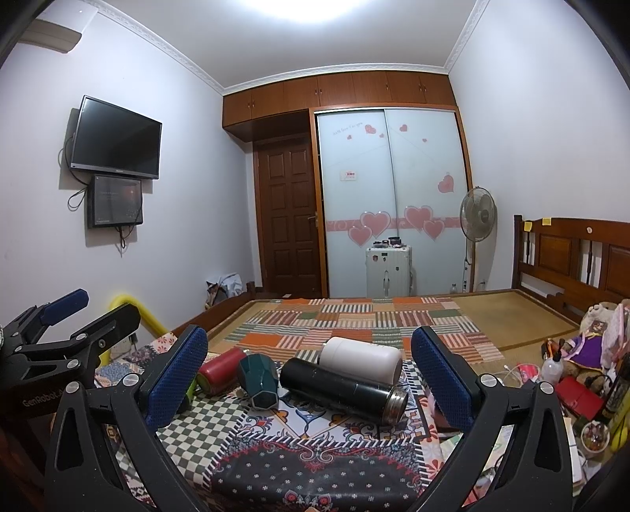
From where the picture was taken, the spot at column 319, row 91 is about 2.09 m away.
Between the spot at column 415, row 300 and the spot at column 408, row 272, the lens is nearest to the spot at column 415, row 300.
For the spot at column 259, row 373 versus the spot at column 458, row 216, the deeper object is the spot at column 458, row 216.
